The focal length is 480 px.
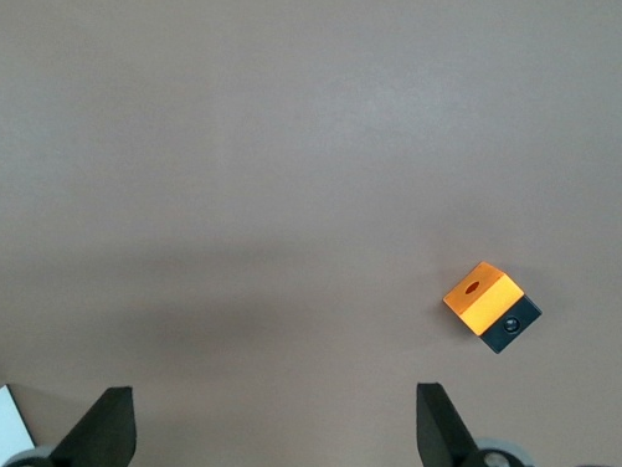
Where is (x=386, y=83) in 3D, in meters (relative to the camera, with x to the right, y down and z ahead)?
(0.092, -0.181, 0.577)

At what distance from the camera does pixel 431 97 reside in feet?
1.899

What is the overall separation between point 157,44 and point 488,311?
503mm

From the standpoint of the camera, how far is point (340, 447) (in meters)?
0.653

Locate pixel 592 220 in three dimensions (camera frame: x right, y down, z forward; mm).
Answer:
(353, -17, 599)

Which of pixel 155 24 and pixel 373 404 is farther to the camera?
pixel 373 404

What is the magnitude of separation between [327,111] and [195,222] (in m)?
0.216

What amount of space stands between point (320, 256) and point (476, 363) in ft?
0.811

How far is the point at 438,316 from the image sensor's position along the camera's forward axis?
0.622 metres

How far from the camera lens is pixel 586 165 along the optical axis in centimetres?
58.9

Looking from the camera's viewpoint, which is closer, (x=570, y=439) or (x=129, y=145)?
(x=129, y=145)

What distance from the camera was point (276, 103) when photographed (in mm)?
582

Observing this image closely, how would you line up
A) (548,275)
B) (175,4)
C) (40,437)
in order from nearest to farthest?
(175,4)
(548,275)
(40,437)

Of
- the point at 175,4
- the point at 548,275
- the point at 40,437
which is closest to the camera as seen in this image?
the point at 175,4

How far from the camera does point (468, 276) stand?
0.608 meters

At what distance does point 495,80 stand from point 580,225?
0.691 feet

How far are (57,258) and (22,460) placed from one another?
0.561 metres

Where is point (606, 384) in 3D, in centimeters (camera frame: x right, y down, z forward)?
(38.7, 19.7, 63.3)

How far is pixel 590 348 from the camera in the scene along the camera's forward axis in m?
0.626

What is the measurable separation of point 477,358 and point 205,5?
558 mm

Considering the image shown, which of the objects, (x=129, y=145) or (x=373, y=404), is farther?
(x=373, y=404)

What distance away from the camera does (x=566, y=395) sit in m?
0.636

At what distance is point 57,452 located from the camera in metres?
0.116
